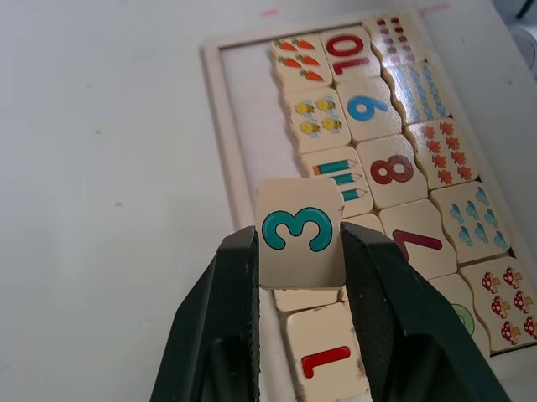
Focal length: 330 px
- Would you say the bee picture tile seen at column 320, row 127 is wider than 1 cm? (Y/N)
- Y.
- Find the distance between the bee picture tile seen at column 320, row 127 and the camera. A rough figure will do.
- About 17 cm.
